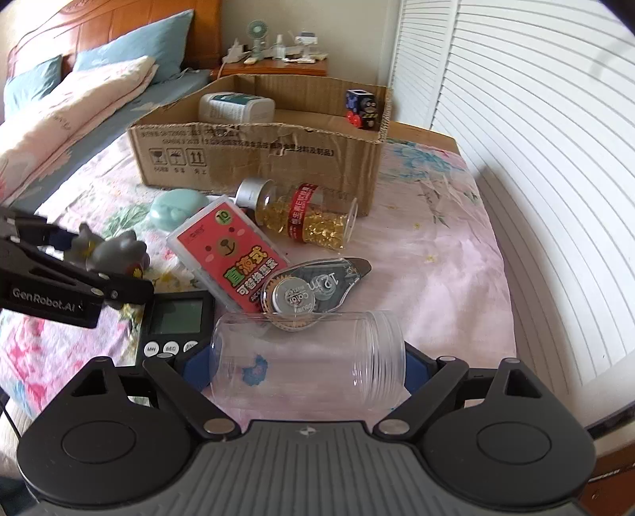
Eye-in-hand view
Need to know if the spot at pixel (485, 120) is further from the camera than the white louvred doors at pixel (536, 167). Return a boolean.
true

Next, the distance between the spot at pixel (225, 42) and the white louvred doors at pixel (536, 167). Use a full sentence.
Measured in 3D, the distance from the spot at pixel (225, 42) to the white louvred doors at pixel (536, 167) is 145.2 cm.

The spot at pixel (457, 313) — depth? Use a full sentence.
The distance between the camera and the spot at pixel (457, 313) comes out to 19.8 cm.

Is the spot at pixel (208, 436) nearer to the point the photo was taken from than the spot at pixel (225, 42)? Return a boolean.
true

